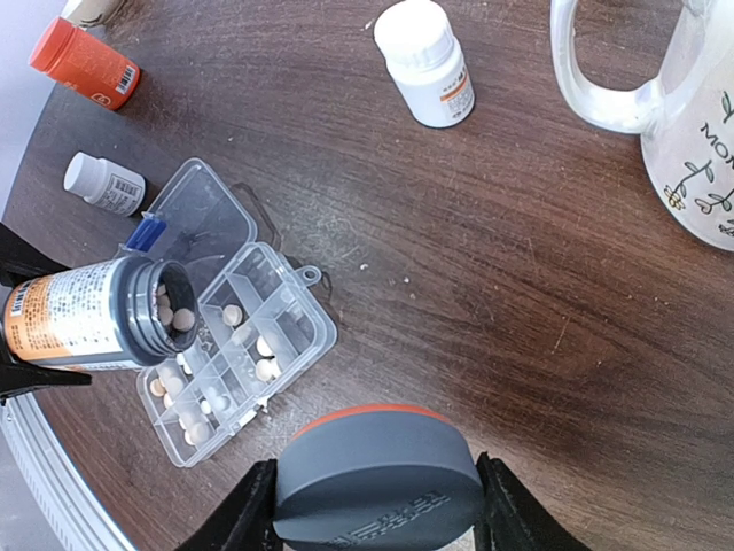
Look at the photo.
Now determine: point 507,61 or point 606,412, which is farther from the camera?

point 507,61

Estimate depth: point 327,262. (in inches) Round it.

7 inches

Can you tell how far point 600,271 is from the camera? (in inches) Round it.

6 inches

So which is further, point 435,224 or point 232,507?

point 435,224

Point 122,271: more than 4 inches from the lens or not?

yes

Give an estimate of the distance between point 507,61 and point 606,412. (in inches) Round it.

7 inches

